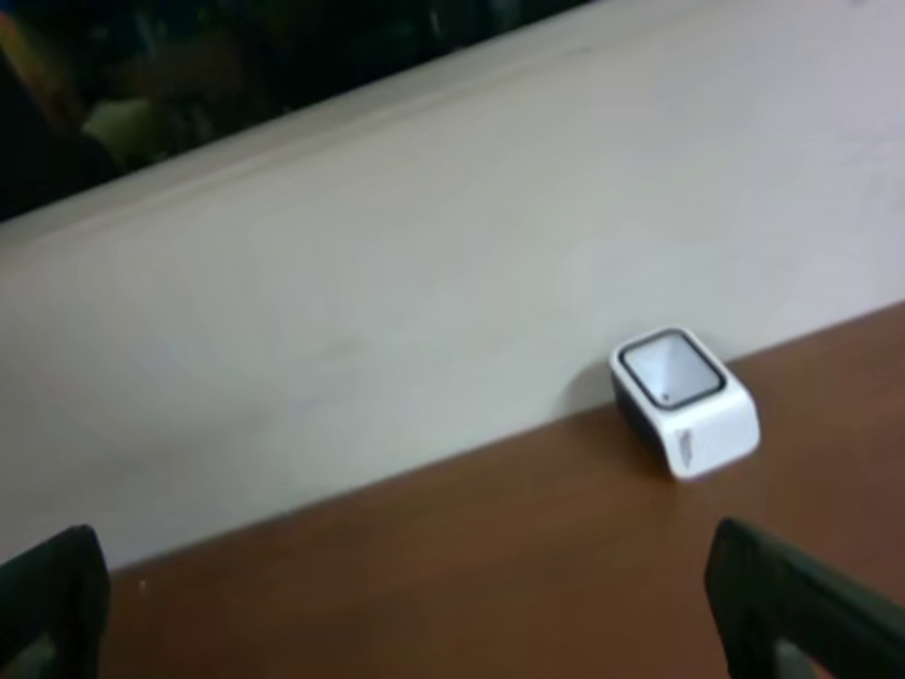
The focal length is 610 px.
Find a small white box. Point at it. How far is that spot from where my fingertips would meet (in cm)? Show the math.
Where the fingertips would meet: pixel (405, 557), depth ≈ 9.5 cm
Small white box: pixel (683, 398), depth ≈ 54.9 cm
Ahead = object depth − fingertip depth = 54.9 − 9.5 = 45.4 cm
Right of the fingertips ≈ 24.6 cm
Down from the fingertips ≈ 1.9 cm
Total distance = √(ahead² + right² + down²) = √(45.4² + 24.6² + 1.9²) = 51.7 cm
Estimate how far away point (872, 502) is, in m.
0.471
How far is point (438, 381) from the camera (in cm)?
65.7
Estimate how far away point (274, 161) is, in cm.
54.5
